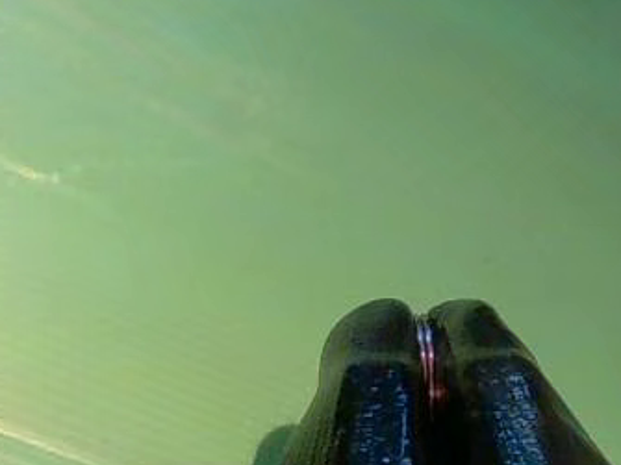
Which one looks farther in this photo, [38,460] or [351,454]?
[38,460]

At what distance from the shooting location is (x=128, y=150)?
19.9 centimetres

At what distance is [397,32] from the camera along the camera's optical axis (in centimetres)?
28.2

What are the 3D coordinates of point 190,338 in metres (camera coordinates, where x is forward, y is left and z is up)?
(0.172, 0.028, -0.025)

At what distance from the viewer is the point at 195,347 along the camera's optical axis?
6.74 inches

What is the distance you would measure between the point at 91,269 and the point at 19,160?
0.04m

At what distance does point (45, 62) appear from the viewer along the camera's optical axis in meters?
0.21

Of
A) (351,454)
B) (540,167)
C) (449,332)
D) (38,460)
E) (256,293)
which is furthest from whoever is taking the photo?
(540,167)

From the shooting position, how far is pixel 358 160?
231 millimetres

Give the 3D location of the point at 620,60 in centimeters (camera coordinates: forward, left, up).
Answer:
(35.1, -14.9, 8.3)

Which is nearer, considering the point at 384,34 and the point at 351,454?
the point at 351,454

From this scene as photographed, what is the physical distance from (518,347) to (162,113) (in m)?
0.15

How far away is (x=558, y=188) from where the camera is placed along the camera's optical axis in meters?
0.27

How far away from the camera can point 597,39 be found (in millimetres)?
353

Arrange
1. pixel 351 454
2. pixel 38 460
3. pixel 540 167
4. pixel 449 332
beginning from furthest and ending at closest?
pixel 540 167 > pixel 38 460 > pixel 449 332 > pixel 351 454

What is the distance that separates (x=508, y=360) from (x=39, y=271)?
0.12 m

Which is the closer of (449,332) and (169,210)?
(449,332)

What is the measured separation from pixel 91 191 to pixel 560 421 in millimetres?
145

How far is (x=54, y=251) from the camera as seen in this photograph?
0.568ft

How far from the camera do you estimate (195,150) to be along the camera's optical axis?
0.681 feet

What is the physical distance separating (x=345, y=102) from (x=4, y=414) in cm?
14.4

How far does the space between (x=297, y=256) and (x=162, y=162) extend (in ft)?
0.14

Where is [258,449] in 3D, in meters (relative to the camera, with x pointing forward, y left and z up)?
(0.162, 0.012, -0.048)
